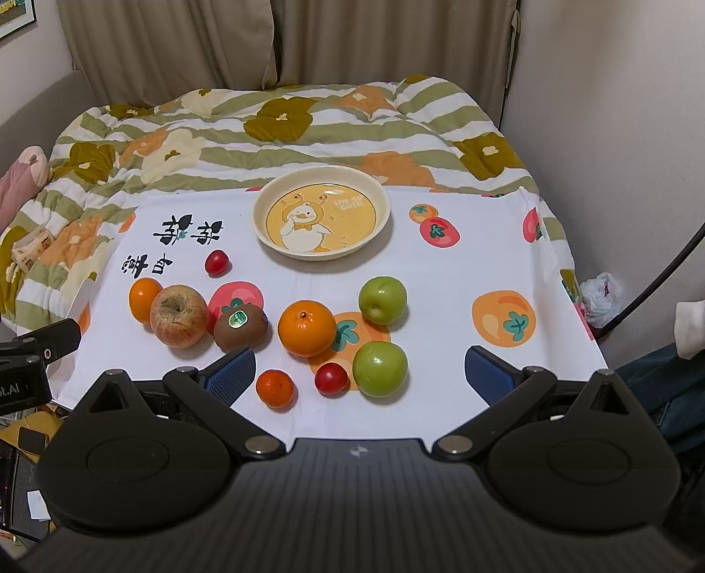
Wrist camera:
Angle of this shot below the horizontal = 55 degrees
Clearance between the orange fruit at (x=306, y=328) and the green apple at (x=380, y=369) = 32 mm
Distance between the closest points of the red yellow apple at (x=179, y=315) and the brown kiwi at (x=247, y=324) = 10 mm
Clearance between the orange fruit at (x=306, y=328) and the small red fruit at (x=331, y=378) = 14 mm
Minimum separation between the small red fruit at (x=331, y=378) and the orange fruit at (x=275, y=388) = 22 mm
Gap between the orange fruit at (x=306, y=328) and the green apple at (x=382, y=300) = 37 mm
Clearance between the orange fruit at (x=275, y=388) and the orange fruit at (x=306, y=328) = 25 mm
